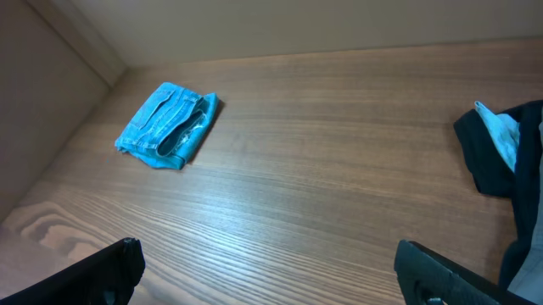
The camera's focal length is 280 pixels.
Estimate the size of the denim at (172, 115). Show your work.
Physical size ~ 21.5 cm
Endpoints: (145, 163), (187, 89)
Size in pixels = sqrt((187 - 145)**2 + (163 - 89)**2) = 85 px
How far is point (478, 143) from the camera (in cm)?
42.9
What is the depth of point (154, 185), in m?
0.639
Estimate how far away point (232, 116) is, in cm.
68.7
